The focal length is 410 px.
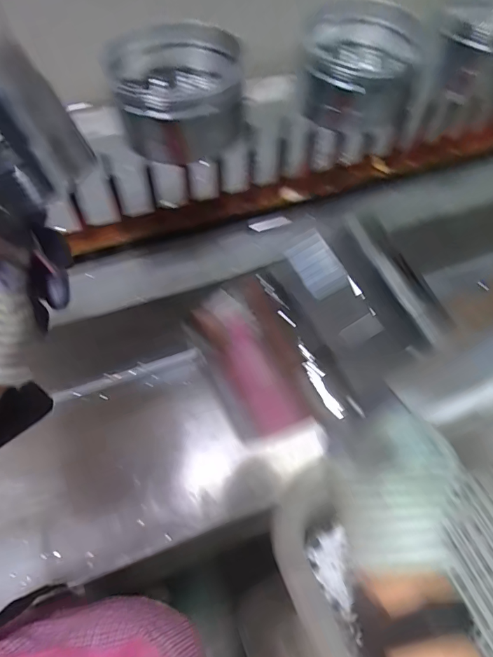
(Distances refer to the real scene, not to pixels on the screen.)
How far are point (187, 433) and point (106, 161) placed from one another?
16.34 inches

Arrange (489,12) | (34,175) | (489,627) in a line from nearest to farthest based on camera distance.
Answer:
(34,175) → (489,12) → (489,627)

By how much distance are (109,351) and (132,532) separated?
271 millimetres

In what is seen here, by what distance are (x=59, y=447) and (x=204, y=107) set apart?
56.6 centimetres

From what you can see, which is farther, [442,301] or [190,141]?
[442,301]

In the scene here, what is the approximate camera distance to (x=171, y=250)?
0.624m

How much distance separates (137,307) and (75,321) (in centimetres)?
8.6

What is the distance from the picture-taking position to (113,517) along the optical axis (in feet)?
1.992

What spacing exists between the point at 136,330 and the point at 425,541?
19.54 inches

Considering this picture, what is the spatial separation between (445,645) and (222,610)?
1231 millimetres

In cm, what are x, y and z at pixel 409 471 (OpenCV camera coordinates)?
(9.4, 8.3, 23.9)

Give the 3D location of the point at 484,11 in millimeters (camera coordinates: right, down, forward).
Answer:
(316, -422, 549)

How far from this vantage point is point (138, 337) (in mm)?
652

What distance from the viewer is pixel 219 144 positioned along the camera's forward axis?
50.6cm

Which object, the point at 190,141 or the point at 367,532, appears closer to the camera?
the point at 367,532

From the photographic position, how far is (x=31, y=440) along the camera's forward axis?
26.41 inches

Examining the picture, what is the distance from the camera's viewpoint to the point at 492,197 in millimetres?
718

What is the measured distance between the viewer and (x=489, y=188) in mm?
706

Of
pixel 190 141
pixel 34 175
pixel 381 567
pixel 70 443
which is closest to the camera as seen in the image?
pixel 381 567

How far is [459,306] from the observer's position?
0.820 meters

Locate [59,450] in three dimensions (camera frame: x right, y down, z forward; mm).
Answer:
(-310, 202, 687)

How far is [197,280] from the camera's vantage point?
23.01 inches
